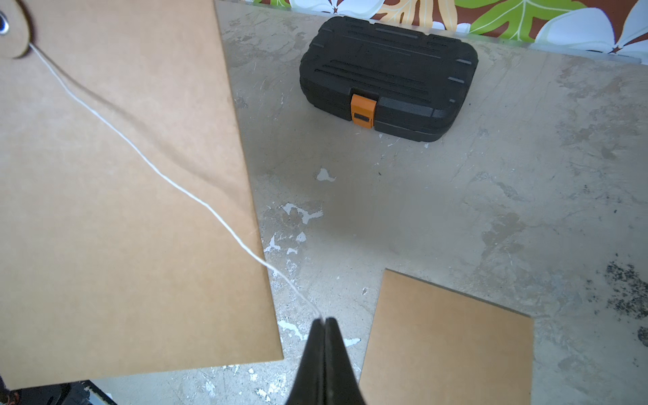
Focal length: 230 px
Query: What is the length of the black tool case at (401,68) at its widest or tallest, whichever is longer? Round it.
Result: 25 cm
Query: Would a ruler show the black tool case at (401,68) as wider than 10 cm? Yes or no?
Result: yes
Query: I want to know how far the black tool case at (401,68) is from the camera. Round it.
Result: 33 cm
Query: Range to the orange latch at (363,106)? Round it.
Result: 34 cm
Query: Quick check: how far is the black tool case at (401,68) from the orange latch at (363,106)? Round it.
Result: 7 cm
